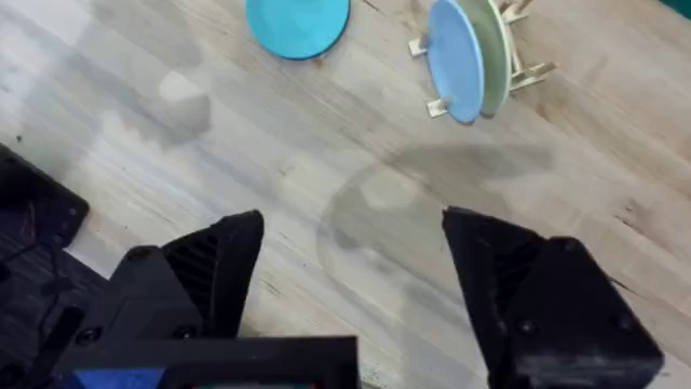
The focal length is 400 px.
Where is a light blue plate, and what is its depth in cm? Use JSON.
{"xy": [296, 26], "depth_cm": 43.6}
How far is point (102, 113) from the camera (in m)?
0.472
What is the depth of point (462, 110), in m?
0.377
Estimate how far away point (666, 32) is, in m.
0.409
